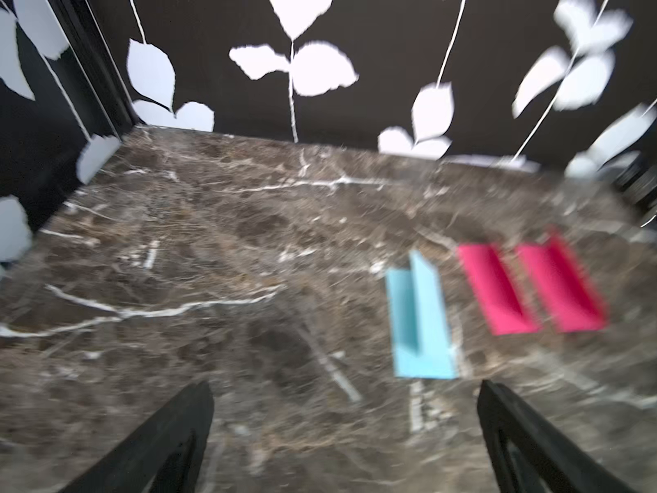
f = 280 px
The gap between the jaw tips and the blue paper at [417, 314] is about 22.2 cm.
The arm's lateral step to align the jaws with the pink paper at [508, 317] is 18.2 cm to the right.
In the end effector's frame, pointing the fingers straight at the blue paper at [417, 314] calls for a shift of 7.8 cm to the right and 11.6 cm down.
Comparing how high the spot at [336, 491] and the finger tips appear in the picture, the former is lower.
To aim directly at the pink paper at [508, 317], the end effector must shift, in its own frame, down.
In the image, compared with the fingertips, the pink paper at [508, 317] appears higher.
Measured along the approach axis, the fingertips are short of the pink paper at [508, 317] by 17.7 cm.
